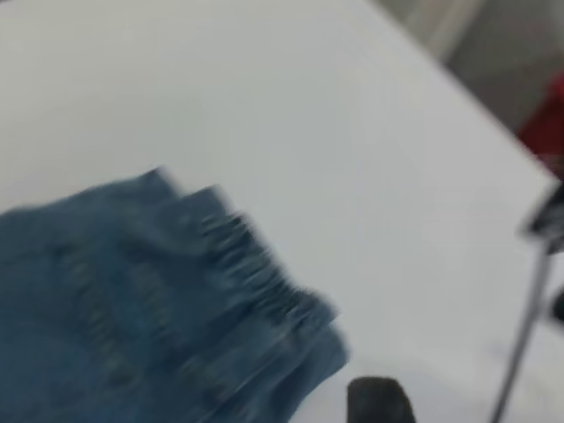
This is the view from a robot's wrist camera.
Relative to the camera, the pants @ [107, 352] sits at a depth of 58.9 cm.
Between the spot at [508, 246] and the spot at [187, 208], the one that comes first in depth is the spot at [187, 208].
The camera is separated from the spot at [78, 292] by 60.3 cm.
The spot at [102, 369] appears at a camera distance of 58.1 cm.
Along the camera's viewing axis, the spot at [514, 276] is 82.6 cm out.
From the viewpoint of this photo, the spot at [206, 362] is 61.1 cm away.
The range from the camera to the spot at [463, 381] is 73.1 cm.
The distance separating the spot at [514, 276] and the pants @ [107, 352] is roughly 42.0 cm.
